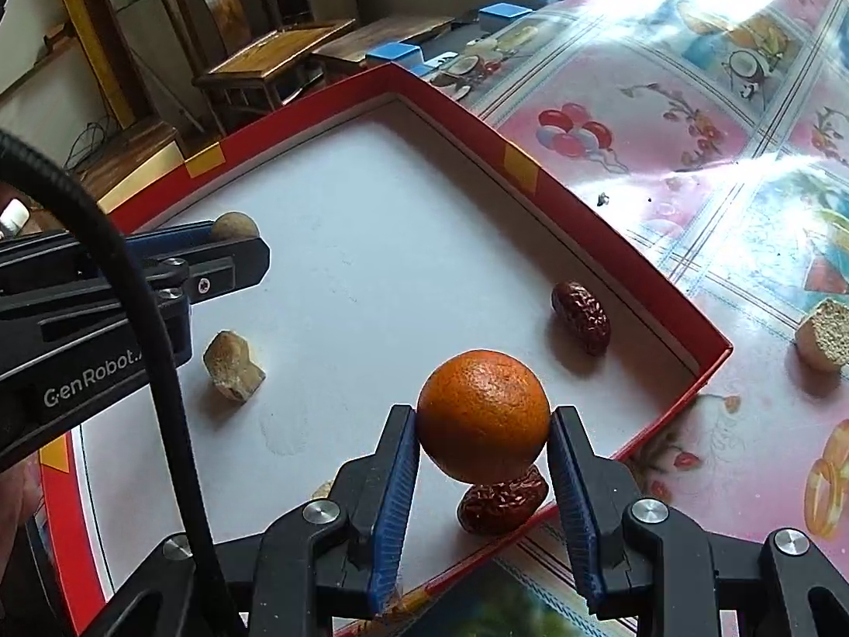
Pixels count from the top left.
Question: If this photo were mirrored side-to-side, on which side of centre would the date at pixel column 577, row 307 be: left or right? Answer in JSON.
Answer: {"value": "left"}

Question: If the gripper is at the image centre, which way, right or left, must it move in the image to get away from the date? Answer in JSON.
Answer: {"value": "left"}

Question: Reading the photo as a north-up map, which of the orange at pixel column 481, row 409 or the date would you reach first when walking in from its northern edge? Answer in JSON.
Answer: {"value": "the date"}

